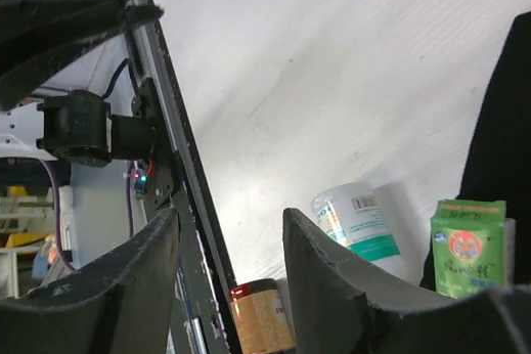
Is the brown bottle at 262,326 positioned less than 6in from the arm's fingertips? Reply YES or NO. NO
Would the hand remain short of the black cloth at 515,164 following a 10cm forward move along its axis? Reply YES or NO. NO
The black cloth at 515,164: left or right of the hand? Right
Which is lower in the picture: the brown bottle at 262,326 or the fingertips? The brown bottle at 262,326
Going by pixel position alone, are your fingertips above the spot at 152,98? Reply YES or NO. NO
